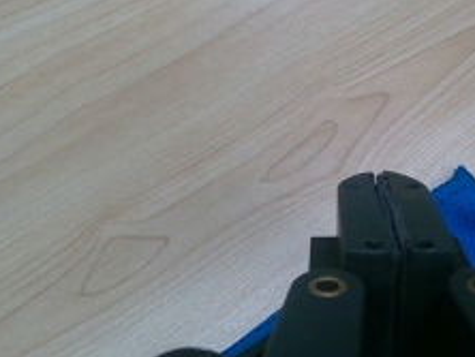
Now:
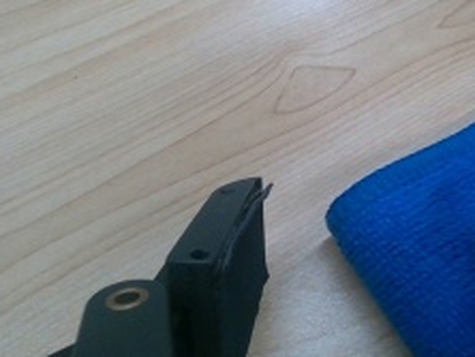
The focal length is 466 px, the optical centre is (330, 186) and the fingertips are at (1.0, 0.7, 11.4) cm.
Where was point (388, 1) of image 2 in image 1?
[215, 150]
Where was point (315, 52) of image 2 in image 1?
[131, 218]
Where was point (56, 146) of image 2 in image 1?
out of view
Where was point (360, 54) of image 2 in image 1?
[176, 219]
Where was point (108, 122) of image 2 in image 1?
out of view
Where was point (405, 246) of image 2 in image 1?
out of view
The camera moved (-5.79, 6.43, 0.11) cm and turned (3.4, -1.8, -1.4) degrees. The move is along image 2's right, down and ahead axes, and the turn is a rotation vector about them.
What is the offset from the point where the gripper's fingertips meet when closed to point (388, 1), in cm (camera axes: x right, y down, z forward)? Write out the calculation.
Match in image 1: (215, 150)
Lens distortion: small
Corrected for the turn = (215, 150) rotated by (-3.4, 1.8, 1.4) degrees = (231, 175)
Parallax in y = 175 - 1 = 174 px
Pixels from centre = 175 - 186 = -11 px
Depth = (focal length * move down - pixels from centre * move ahead) / parallax = (466 * 6.43 - (-11) * 0.11) / 174 = (2996.38 - (-1.21)) / 174 = 2997.59 / 174 = 17.2 cm
Right of the camera = (x - centre x) * depth / focal length = (388 - 330) * 17.2 / 466 = 2.1 cm
Down from the camera = (y - centre y) * depth / focal length = (1 - 186) * 17.2 / 466 = -6.8 cm
Offset = (right, down, depth) - fingertips = (2.1, -6.8, 17.2) - (1.0, 0.7, 11.4) = (1.1, -7.5, 5.8) cm
Is that point where the fingertips would close? no
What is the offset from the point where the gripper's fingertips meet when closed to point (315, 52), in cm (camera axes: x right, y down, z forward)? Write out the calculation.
Match in image 1: (131, 218)
Lens distortion: small
Corrected for the turn = (131, 218) rotated by (-3.4, 1.8, 1.4) degrees = (146, 241)
Parallax in y = 241 - 52 = 189 px
Pixels from centre = 241 - 186 = 55 px
Depth = (focal length * move down - pixels from centre * move ahead) / parallax = (466 * 6.43 - 55 * 0.11) / 189 = (2996.38 - 6.05) / 189 = 2990.33 / 189 = 15.8 cm
Right of the camera = (x - centre x) * depth / focal length = (315 - 330) * 15.8 / 466 = -0.5 cm
Down from the camera = (y - centre y) * depth / focal length = (52 - 186) * 15.8 / 466 = -4.5 cm
Offset = (right, down, depth) - fingertips = (-0.5, -4.5, 15.8) - (1.0, 0.7, 11.4) = (-1.5, -5.2, 4.4) cm
Is that point where the fingertips would close? no
